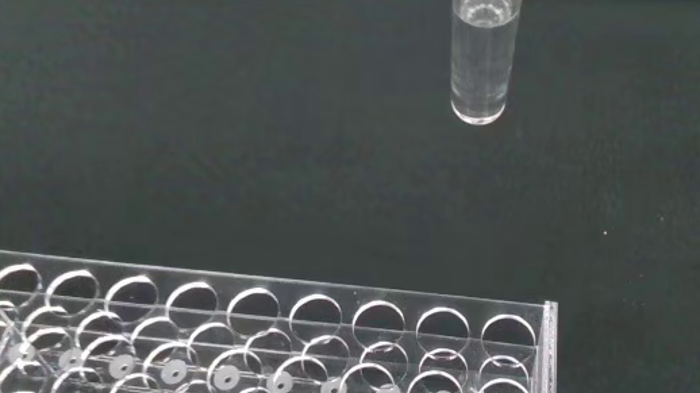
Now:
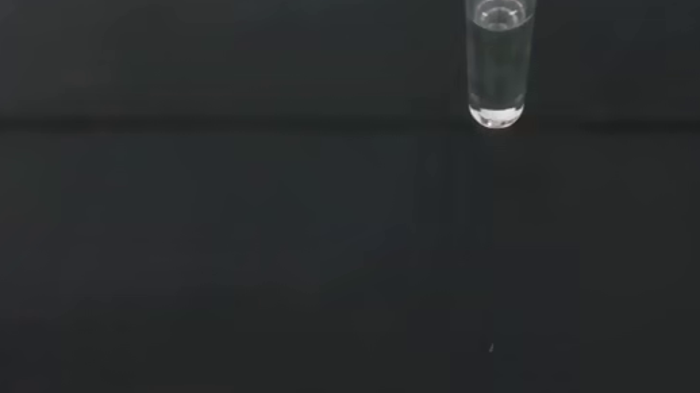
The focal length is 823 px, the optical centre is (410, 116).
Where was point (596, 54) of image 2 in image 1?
out of view
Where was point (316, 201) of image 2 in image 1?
[412, 64]
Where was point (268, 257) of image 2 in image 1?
[358, 117]
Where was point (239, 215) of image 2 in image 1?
[327, 72]
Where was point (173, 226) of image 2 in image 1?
[255, 77]
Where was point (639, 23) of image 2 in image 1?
out of view
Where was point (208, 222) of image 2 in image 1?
[293, 76]
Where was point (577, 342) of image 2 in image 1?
out of view
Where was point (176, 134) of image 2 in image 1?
out of view
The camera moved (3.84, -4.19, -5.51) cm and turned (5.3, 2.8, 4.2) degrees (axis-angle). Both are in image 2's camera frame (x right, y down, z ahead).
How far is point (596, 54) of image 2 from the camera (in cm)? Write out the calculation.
Same point in image 1: out of view, so can't triangulate
Estimated depth ≈ 64.1 cm
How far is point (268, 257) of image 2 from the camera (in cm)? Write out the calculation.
Same point in image 1: (358, 117)
Lens distortion: small
With the camera's turn undone = (358, 117) rotated by (-5.3, -2.8, -4.2) degrees = (320, 199)
Disparity in y = 199 − 257 = -58 px
Pixels from centre = 199 − 116 = 83 px
Depth = (focal length × move down − pixels from centre × move ahead) ÷ disparity = (823 × (-4.19) − 83 × (-5.51)) ÷ (-58) = (-3448.37 − (-457.33)) ÷ (-58) = -2991.04 ÷ (-58) = 51.6 cm
